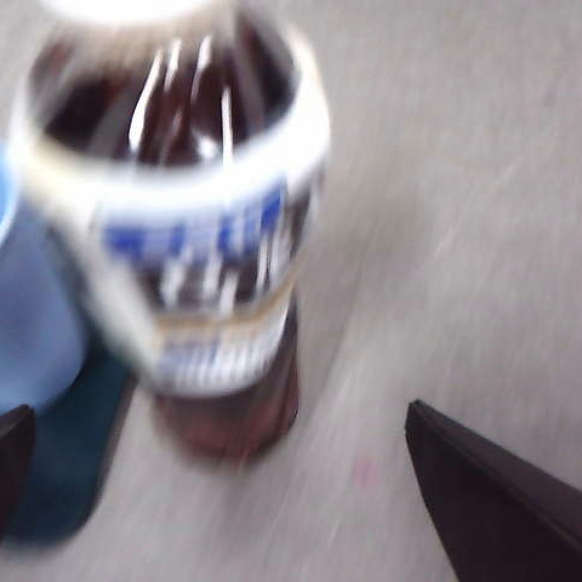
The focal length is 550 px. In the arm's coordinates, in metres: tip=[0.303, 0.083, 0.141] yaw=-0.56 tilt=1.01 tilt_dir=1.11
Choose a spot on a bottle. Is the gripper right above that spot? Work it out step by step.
Bottle: at (169, 133)
Spot straight below the gripper: (265, 537)
Offset right in the image ≈ 0.000 m
Offset up in the image ≈ 0.021 m
Image right, in the arm's axes = (cos(yaw), sin(yaw)) = (cos(-0.56), sin(-0.56)) = (0.847, -0.531)
Image up, in the arm's axes = (-sin(yaw), cos(yaw)) = (0.531, 0.847)
Move = offset right · image right + offset up · image up = 0.000 · (0.847, -0.531) + 0.021 · (0.531, 0.847) = (0.011, 0.018) m
New position = tip + move = (0.303, 0.083) + (0.011, 0.018) = (0.314, 0.101) m
Length of the move = √(0.011² + 0.018²) = 0.021 m
Lined up (within 0.02 m)? 0.021 ≥ 0.02, so no
